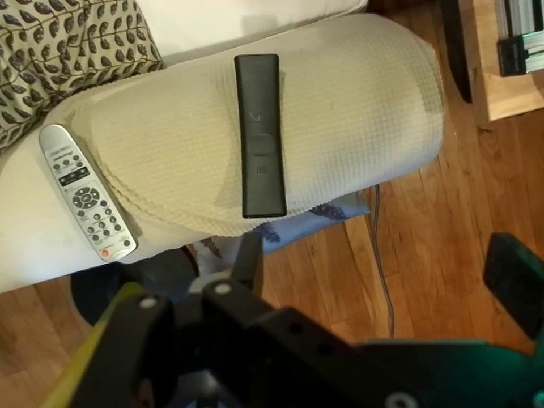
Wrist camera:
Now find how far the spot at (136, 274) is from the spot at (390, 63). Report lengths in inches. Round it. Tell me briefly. Around 37 in.
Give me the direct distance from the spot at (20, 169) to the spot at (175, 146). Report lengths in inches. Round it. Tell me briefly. About 7 in.
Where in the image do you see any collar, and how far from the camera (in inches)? The camera can't see the collar from here.
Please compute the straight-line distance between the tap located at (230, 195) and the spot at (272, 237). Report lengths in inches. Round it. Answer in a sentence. There isn't a tap in this view.
